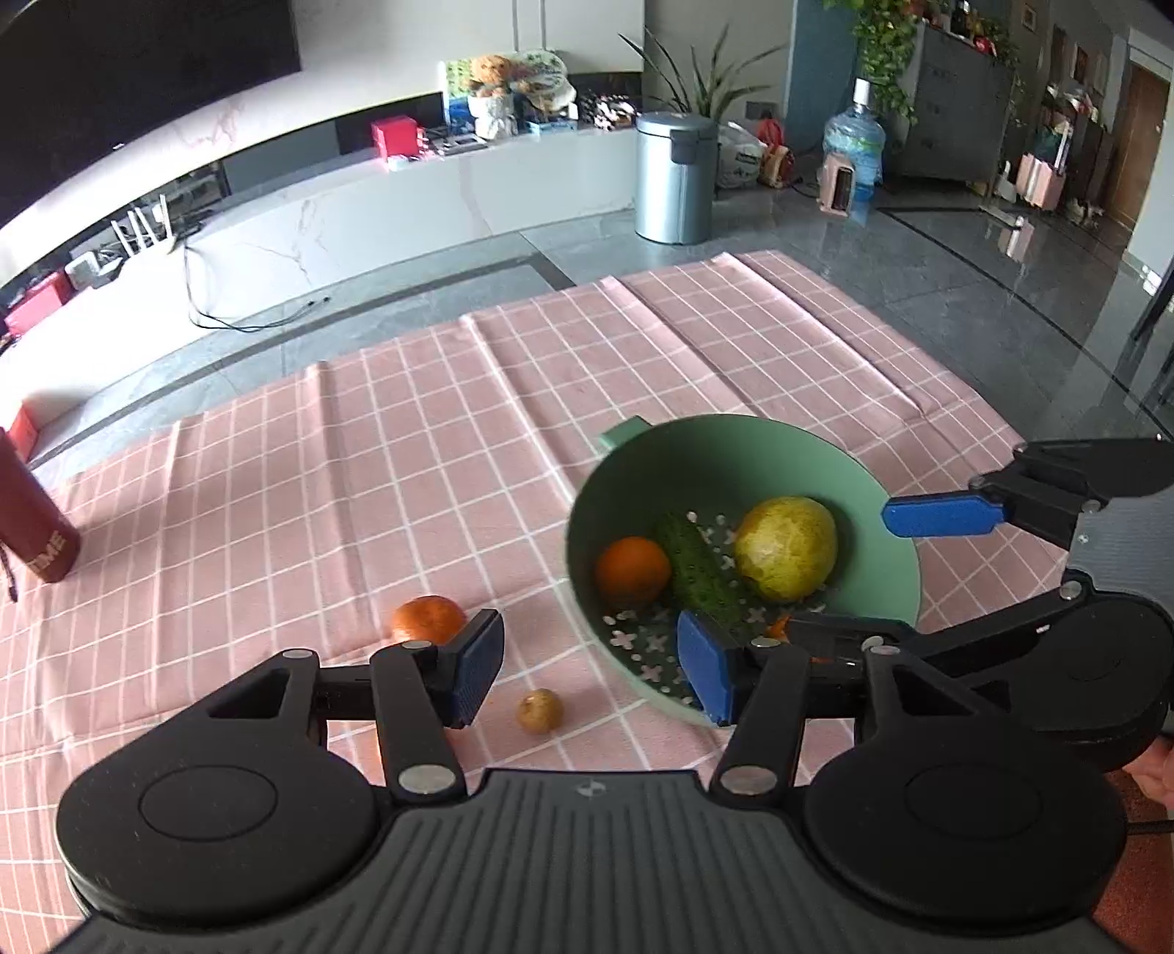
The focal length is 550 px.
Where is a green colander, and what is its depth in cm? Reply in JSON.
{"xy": [706, 468], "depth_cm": 35.3}
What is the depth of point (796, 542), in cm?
29.7
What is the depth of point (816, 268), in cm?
149.2
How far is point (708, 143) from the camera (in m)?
1.329
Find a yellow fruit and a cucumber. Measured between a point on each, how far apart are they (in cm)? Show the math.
Yellow fruit: at (784, 544), depth ≈ 29.9 cm
Cucumber: at (703, 588), depth ≈ 29.9 cm
Offset across the image ≈ 5.4 cm
Depth offset = 29.9 − 29.9 = 0.0 cm
Total distance = √(offset across the image² + depth offset²) = √(5.4² + 0.0²) = 5.4 cm
